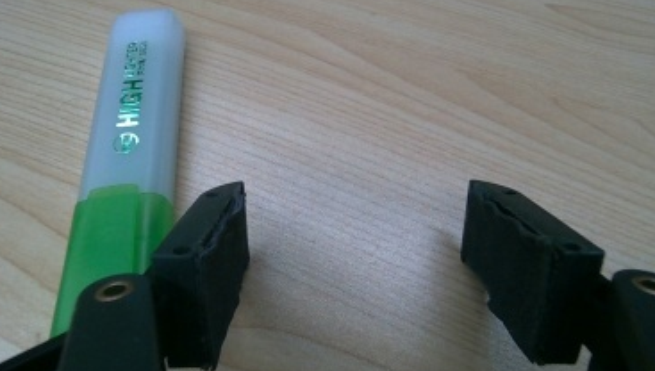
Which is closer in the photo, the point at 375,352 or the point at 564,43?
the point at 375,352

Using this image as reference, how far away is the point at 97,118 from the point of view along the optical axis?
4.54 inches

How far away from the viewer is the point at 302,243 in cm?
11.0

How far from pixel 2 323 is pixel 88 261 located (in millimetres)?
32

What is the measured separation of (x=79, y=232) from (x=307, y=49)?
101 mm

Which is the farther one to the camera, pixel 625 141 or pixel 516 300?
pixel 625 141

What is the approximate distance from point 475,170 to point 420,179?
0.02 m

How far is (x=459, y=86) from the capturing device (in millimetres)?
140

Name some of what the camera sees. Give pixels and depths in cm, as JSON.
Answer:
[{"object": "highlighter", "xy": [127, 172], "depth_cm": 10.4}]

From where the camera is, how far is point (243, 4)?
164 mm

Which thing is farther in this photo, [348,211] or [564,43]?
[564,43]

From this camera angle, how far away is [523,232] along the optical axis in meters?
0.07

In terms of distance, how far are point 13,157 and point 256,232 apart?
0.09m

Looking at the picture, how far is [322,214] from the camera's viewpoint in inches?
4.50

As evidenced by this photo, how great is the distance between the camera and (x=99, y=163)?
0.11 metres

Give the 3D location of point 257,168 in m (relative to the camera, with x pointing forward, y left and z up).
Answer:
(0.122, 0.022, 0.005)

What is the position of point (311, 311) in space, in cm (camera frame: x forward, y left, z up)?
(10.0, 0.4, -3.2)

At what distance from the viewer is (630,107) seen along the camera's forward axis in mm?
136
